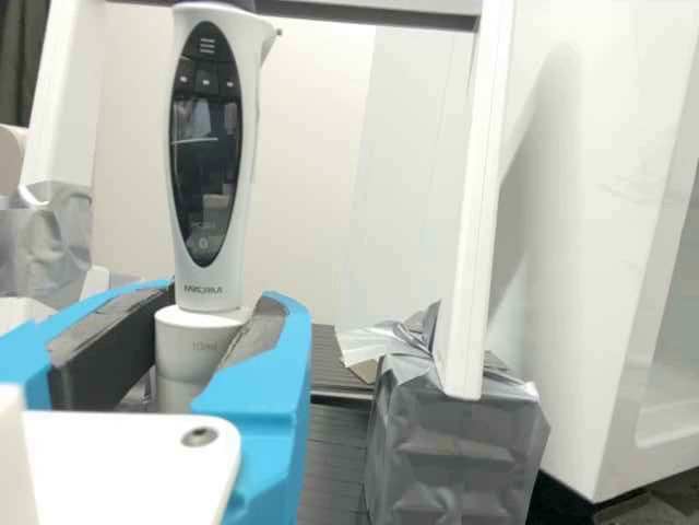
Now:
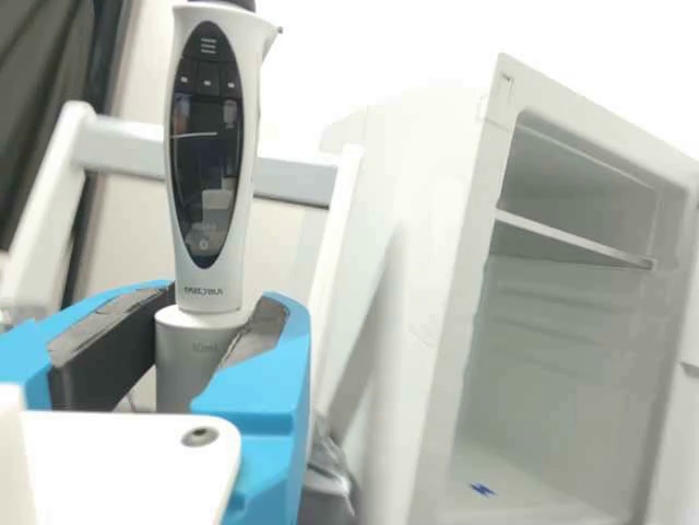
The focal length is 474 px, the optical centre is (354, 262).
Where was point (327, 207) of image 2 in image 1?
[477, 22]
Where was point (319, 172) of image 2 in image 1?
out of view
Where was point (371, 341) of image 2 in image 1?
[519, 218]
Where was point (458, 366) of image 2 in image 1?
[679, 230]
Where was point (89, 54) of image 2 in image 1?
out of view
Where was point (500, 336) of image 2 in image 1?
hidden
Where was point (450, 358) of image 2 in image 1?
[673, 219]
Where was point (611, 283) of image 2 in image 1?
out of view
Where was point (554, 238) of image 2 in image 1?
out of view
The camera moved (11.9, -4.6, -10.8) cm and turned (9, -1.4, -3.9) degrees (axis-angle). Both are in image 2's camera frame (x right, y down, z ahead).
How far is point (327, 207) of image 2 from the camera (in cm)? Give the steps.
Same point in image 1: (477, 22)
Lens distortion: small
Corrected for the turn = (477, 22) rotated by (-9, 1.4, 3.9) degrees = (494, 117)
Disparity in x = 494 - 327 = 167 px
Pixels from centre = 494 - 354 = 140 px
Depth = (focal length * move right - pixels from centre * move ahead) / disparity = (474 * 11.9 - 140 * (-10.8)) / 167 = (5640.6 - (-1512)) / 167 = 7152.6 / 167 = 42.8 cm
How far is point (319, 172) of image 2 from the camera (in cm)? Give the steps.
Same point in image 1: out of view, so can't triangulate
Depth ~ 43.2 cm
